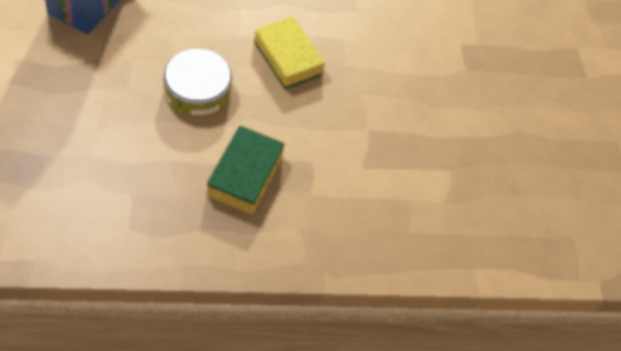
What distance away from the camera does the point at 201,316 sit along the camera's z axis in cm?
182.5

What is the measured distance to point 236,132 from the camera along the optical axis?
1.18 m

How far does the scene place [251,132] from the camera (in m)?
1.18

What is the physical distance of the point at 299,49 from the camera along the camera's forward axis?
1.26 meters

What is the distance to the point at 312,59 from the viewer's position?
1.25 metres
